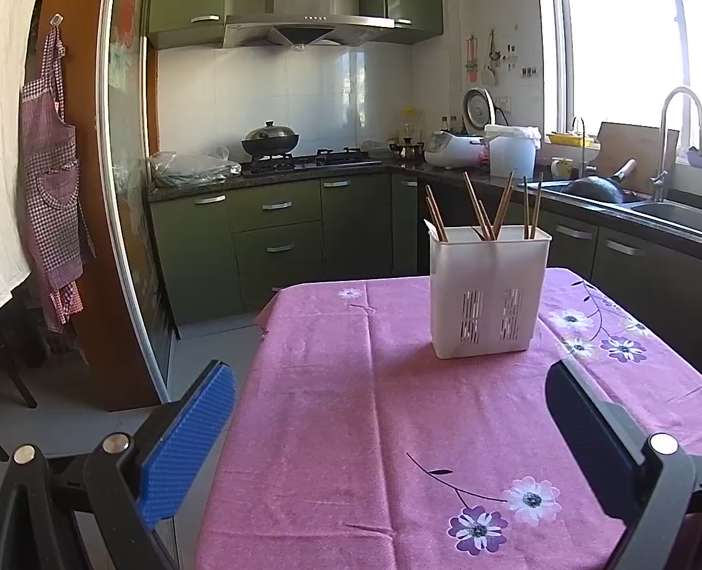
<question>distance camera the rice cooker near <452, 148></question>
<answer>The camera sees the rice cooker near <452, 148> at a depth of 162.1 centimetres.</answer>
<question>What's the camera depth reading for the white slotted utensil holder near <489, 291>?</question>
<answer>Relative to the camera, the white slotted utensil holder near <489, 291> sits at a depth of 42.7 centimetres.</answer>
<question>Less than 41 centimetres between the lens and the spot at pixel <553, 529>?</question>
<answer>yep</answer>
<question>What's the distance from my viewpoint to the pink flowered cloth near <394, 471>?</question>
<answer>The image puts the pink flowered cloth near <394, 471> at a depth of 31.4 centimetres.</answer>
